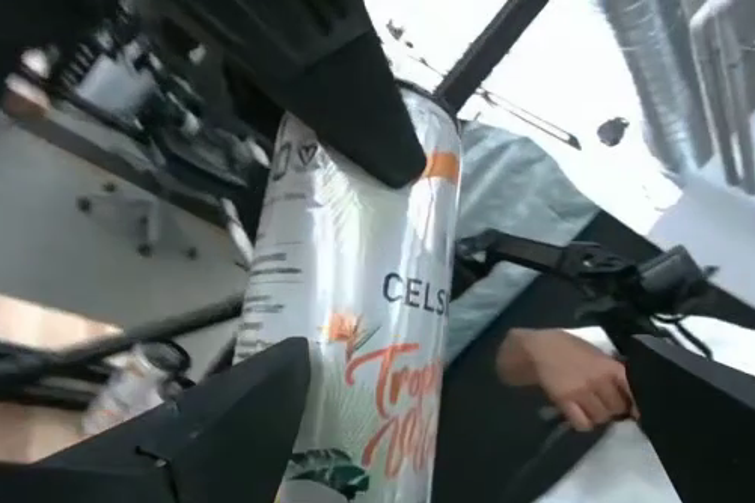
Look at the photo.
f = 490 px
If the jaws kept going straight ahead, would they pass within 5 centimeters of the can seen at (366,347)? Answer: yes
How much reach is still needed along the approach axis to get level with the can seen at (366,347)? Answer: 1.0 centimeters
